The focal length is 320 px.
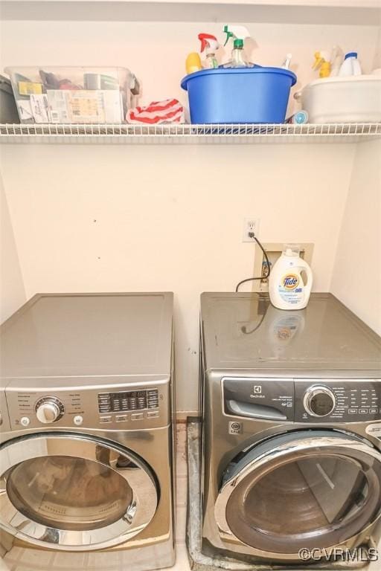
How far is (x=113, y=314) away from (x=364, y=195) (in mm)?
1146

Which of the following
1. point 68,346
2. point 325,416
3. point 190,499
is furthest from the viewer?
point 190,499

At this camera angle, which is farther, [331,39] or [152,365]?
[331,39]

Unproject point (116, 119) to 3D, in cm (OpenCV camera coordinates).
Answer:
(-25, -57, 109)

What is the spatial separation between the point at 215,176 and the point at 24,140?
0.82 m

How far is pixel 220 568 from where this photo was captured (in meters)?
1.20

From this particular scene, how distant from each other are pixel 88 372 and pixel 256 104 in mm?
1013

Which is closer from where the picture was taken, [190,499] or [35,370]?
[35,370]

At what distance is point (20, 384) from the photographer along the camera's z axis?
36.4 inches

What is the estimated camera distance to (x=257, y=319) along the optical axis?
131 cm

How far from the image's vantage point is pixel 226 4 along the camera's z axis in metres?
1.17

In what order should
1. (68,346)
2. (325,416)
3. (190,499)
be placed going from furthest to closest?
(190,499) → (68,346) → (325,416)

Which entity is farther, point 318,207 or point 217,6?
point 318,207

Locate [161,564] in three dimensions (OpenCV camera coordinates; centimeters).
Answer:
(-11, 105, 120)

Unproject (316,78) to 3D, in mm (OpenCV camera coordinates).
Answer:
(511, -840, 1288)

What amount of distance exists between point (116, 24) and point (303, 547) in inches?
80.6

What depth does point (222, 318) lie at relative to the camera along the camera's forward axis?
1.31 meters

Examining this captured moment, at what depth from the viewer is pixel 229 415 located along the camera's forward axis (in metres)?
0.95

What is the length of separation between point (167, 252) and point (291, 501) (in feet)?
3.65

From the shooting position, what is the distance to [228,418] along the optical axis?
0.95 m

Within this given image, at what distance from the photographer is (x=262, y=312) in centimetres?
137

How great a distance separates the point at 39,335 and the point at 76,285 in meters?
0.43

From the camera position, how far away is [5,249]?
1423mm
